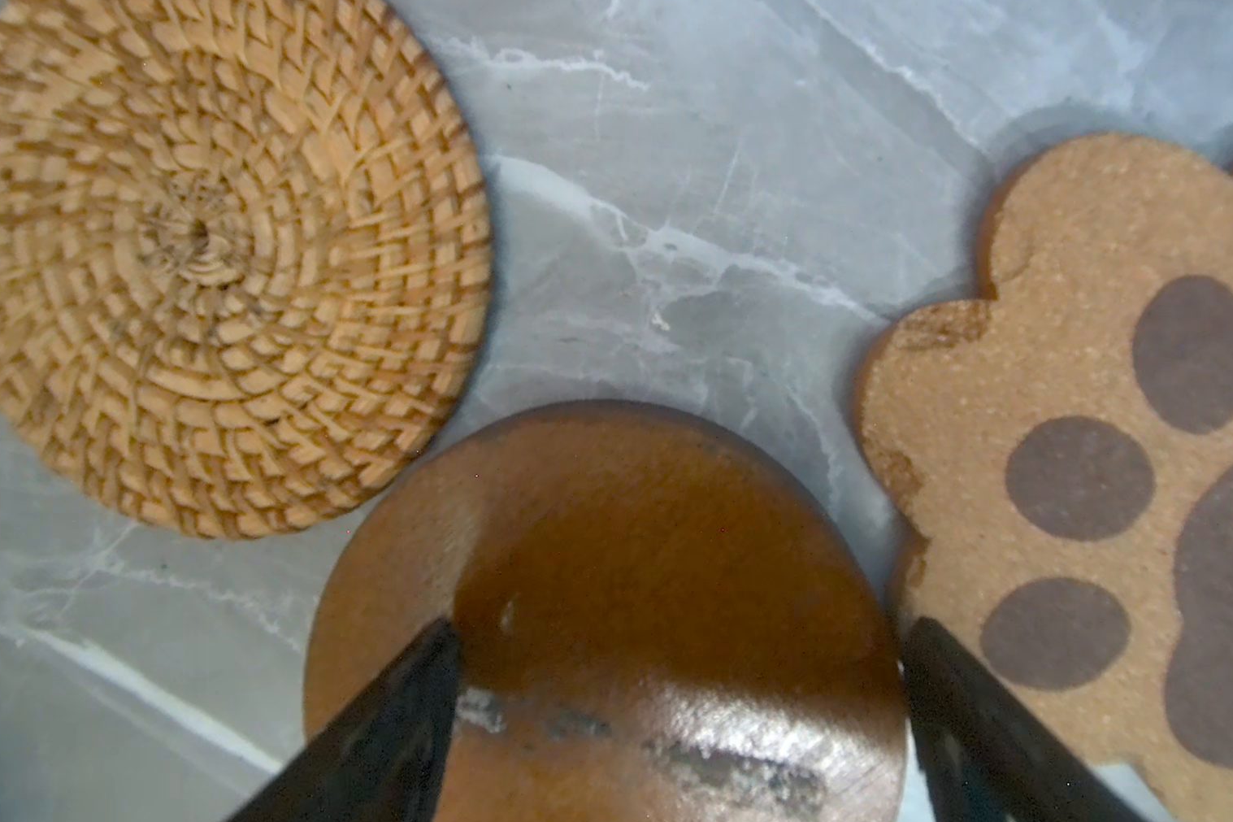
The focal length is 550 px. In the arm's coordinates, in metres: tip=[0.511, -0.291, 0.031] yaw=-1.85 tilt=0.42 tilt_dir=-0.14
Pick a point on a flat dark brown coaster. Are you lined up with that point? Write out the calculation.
Flat dark brown coaster: pixel (640, 506)
Spot straight below the gripper: (678, 657)
Error right in the picture ≈ -0.006 m
Error up in the picture ≈ 0.025 m
Picture right, in the arm's axes = (cos(yaw), sin(yaw)) = (cos(-1.85), sin(-1.85)) = (-0.276, -0.961)
Picture up, in the arm's axes = (-sin(yaw), cos(yaw)) = (0.961, -0.276)
Move = error right × picture right + error up × picture up = -0.006 × (-0.276, -0.961) + 0.025 × (0.961, -0.276) = (0.026, -0.001) m
Goal = tip + move = (0.511, -0.291) + (0.026, -0.001) = (0.537, -0.292) m
Length of the move = √(0.026² + (-0.001)²) = 0.026 m
Lined up (within 0.02 m)? 0.026 ≥ 0.02, so no
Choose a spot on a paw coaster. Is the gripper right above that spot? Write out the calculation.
Paw coaster: pixel (1188, 454)
Spot straight below the gripper: (678, 657)
Error right in the picture ≈ 0.085 m
Error up in the picture ≈ 0.033 m
Picture right, in the arm's axes = (cos(yaw), sin(yaw)) = (cos(-1.85), sin(-1.85)) = (-0.276, -0.961)
Picture up, in the arm's axes = (-sin(yaw), cos(yaw)) = (0.961, -0.276)
Move = error right × picture right + error up × picture up = 0.085 × (-0.276, -0.961) + 0.033 × (0.961, -0.276) = (0.008, -0.091) m
Goal = tip + move = (0.511, -0.291) + (0.008, -0.091) = (0.519, -0.382) m
Length of the move = √(0.008² + (-0.091)²) = 0.091 m
Lined up (within 0.02 m)? 0.091 ≥ 0.02, so no
